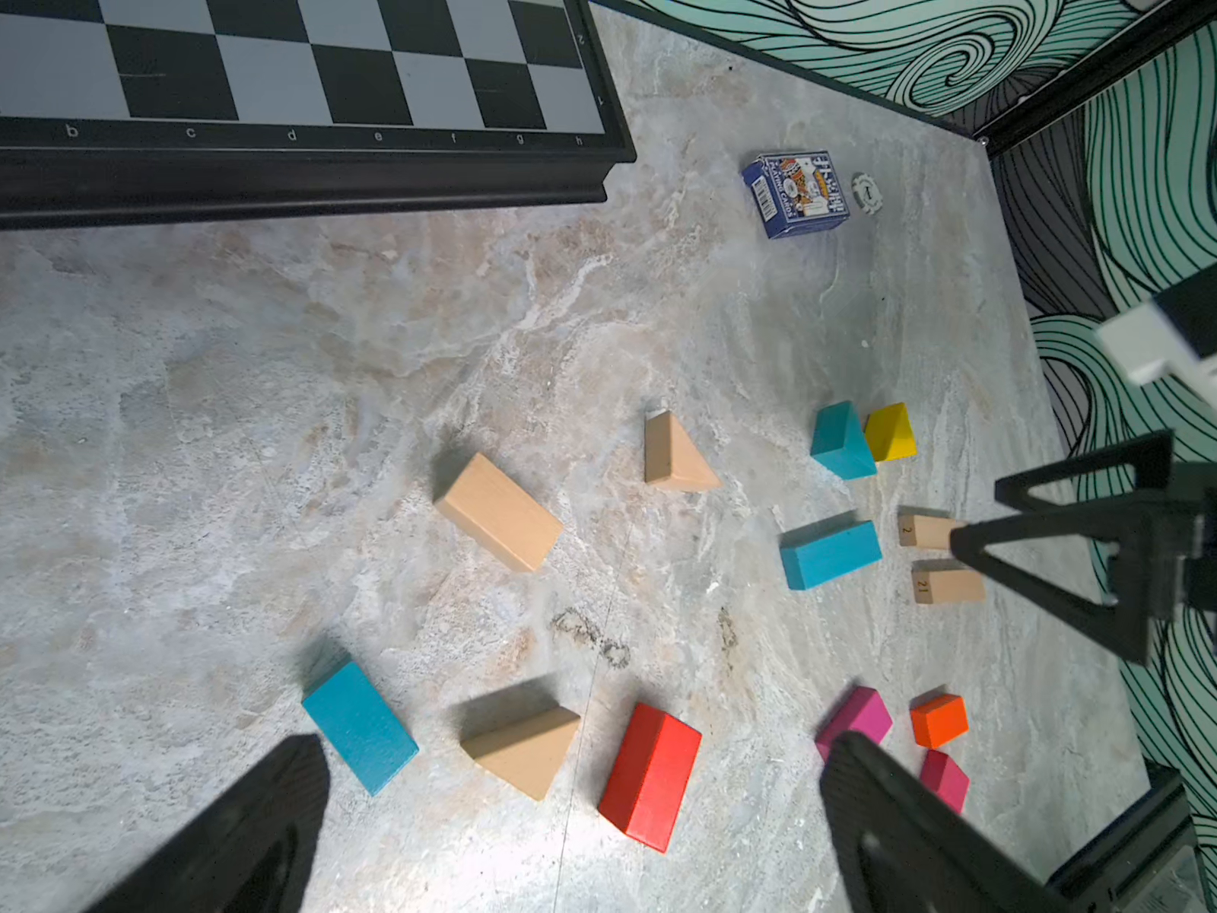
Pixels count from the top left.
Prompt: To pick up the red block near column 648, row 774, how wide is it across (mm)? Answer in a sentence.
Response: Side to side, the width of the red block near column 648, row 774 is about 39 mm.

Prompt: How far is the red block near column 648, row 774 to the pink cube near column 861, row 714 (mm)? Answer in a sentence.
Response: The pink cube near column 861, row 714 lies at a distance from the red block near column 648, row 774 of about 185 mm.

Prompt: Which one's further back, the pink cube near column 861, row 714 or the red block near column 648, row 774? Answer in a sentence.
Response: Between the pink cube near column 861, row 714 and the red block near column 648, row 774, the object deeper in the scene is the pink cube.

